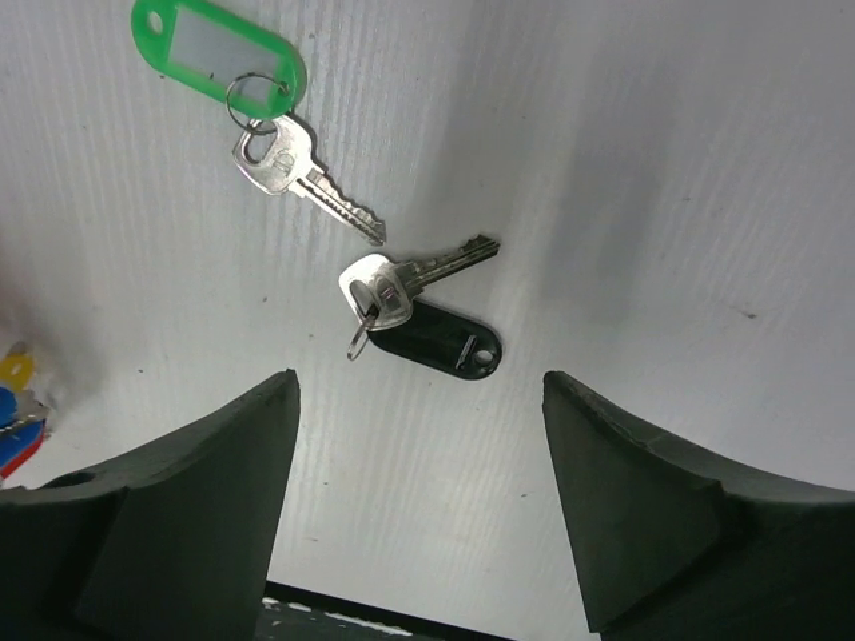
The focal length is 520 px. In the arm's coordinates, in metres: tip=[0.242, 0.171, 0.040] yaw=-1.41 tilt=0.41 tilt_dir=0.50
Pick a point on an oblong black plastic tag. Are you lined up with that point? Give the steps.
Oblong black plastic tag: at (437, 339)
Where the gripper would land: (434, 327)
Error right in the picture: about 0.001 m
Error up in the picture: about -0.004 m
Picture right, in the arm's axes = (cos(yaw), sin(yaw)) = (cos(-1.41), sin(-1.41)) = (0.160, -0.987)
Picture up, in the arm's axes = (-sin(yaw), cos(yaw)) = (0.987, 0.160)
Move = error right * picture right + error up * picture up = 0.001 * (0.160, -0.987) + (-0.004) * (0.987, 0.160) = (-0.004, -0.002) m
Target = tip + move = (0.242, 0.171) + (-0.004, -0.002) = (0.238, 0.169) m
Distance to move = sqrt((-0.004)^2 + (-0.002)^2) = 0.004 m
Lined up (within 0.02 m)? 0.004 < 0.02, so yes
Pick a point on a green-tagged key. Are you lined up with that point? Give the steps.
Green-tagged key: at (197, 43)
Where the gripper would land: (434, 327)
Error right in the picture: about -0.066 m
Error up in the picture: about 0.086 m
Picture right, in the arm's axes = (cos(yaw), sin(yaw)) = (cos(-1.41), sin(-1.41)) = (0.160, -0.987)
Picture up, in the arm's axes = (-sin(yaw), cos(yaw)) = (0.987, 0.160)
Move = error right * picture right + error up * picture up = -0.066 * (0.160, -0.987) + 0.086 * (0.987, 0.160) = (0.074, 0.079) m
Target = tip + move = (0.242, 0.171) + (0.074, 0.079) = (0.316, 0.250) m
Distance to move = sqrt(0.074^2 + 0.079^2) = 0.108 m
Lined up (within 0.02 m)? 0.108 >= 0.02, so no
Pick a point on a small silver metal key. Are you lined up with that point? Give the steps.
Small silver metal key: at (286, 167)
Where the gripper would land: (434, 327)
Error right in the picture: about -0.045 m
Error up in the picture: about 0.052 m
Picture right, in the arm's axes = (cos(yaw), sin(yaw)) = (cos(-1.41), sin(-1.41)) = (0.160, -0.987)
Picture up, in the arm's axes = (-sin(yaw), cos(yaw)) = (0.987, 0.160)
Move = error right * picture right + error up * picture up = -0.045 * (0.160, -0.987) + 0.052 * (0.987, 0.160) = (0.044, 0.053) m
Target = tip + move = (0.242, 0.171) + (0.044, 0.053) = (0.286, 0.224) m
Distance to move = sqrt(0.044^2 + 0.053^2) = 0.069 m
Lined up (within 0.02 m)? 0.069 >= 0.02, so no
